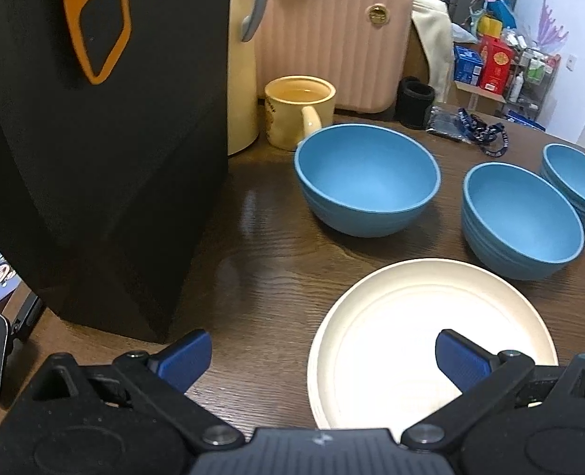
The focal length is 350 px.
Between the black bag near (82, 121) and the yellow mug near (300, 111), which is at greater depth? the yellow mug
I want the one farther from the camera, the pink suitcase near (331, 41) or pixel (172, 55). the pink suitcase near (331, 41)
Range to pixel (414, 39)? 24.5 in
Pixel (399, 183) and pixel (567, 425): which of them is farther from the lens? pixel (399, 183)
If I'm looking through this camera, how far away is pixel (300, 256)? 13.6 in
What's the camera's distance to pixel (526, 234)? 13.5 in
